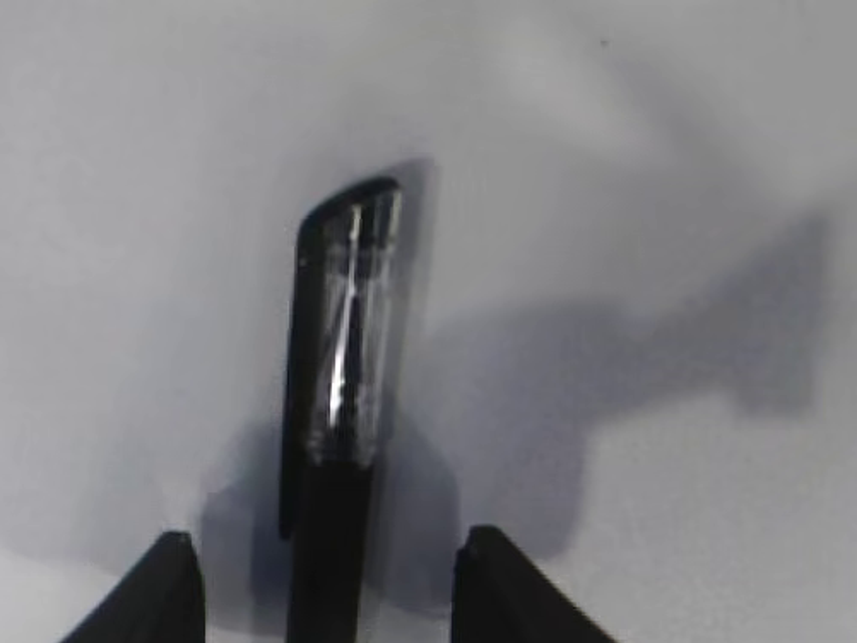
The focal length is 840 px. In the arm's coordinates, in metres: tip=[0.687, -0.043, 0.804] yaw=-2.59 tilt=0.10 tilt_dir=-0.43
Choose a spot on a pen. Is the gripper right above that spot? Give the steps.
Pen: at (336, 496)
Where the gripper would land: (321, 554)
Offset right in the picture ≈ 0.001 m
Offset up in the picture ≈ 0.011 m
Picture right, in the arm's axes = (cos(yaw), sin(yaw)) = (cos(-2.59), sin(-2.59)) = (-0.852, -0.524)
Picture up, in the arm's axes = (-sin(yaw), cos(yaw)) = (0.524, -0.852)
Move = offset right * picture right + offset up * picture up = 0.001 * (-0.852, -0.524) + 0.011 * (0.524, -0.852) = (0.005, -0.010) m
New position = tip + move = (0.687, -0.043) + (0.005, -0.010) = (0.692, -0.053) m
Length of the move = sqrt(0.005^2 + (-0.010)^2) = 0.011 m
Lined up (within 0.02 m)? 0.011 < 0.02, so yes
